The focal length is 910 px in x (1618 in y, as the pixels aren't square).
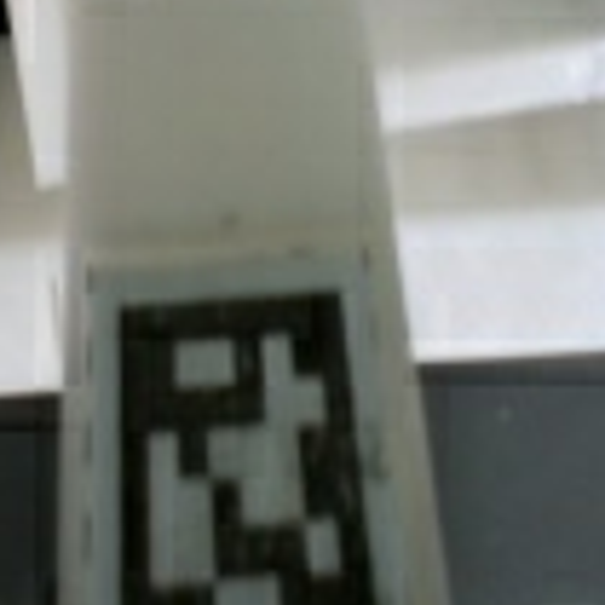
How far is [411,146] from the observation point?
0.150 meters

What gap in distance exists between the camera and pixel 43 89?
132 millimetres

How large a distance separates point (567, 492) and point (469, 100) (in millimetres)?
110

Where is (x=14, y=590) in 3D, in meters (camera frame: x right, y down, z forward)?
(-0.074, 0.042, 0.230)

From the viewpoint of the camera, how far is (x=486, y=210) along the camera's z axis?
150 millimetres

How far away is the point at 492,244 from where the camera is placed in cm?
15.3

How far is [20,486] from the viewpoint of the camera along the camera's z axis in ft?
0.697

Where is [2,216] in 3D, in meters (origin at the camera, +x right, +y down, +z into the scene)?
(-0.049, -0.008, 0.143)

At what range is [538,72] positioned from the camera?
147mm

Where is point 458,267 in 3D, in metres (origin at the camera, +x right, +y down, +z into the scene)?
(0.025, -0.003, 0.154)

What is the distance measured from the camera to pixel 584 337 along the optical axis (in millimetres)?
165

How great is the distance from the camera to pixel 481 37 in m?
0.146

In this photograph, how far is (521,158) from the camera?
15.2 cm
